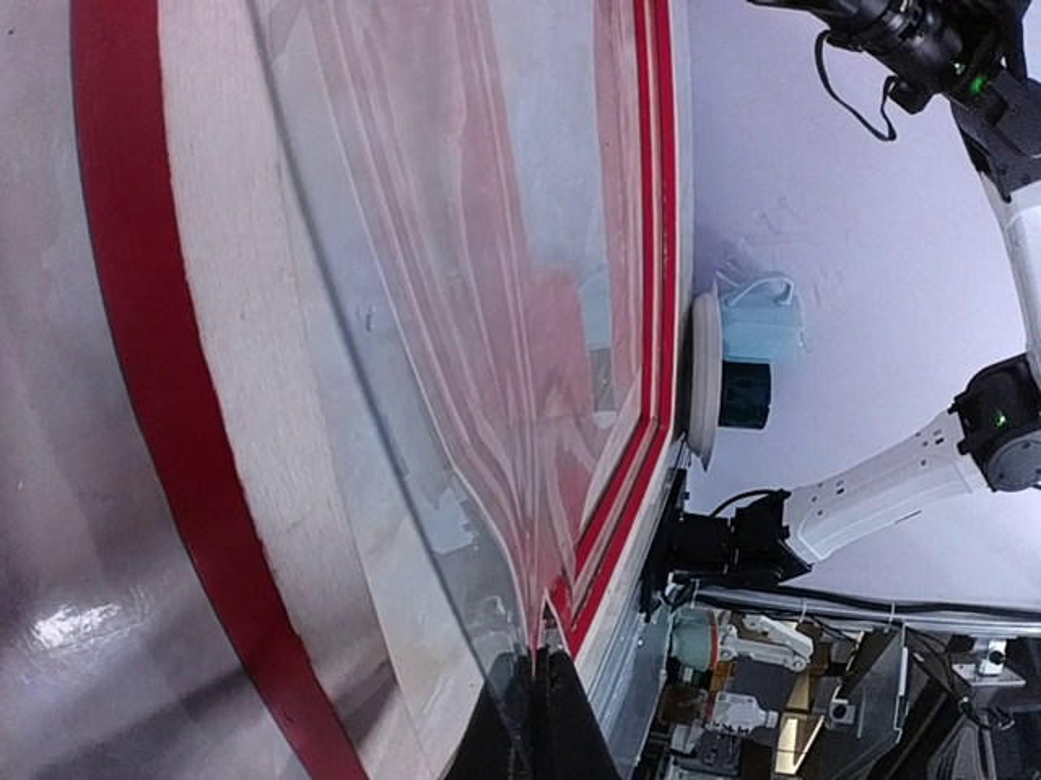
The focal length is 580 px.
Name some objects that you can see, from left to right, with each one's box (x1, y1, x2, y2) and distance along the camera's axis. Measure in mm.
1. white plate: [688, 283, 722, 470], 551 mm
2. light blue cup: [721, 271, 804, 364], 579 mm

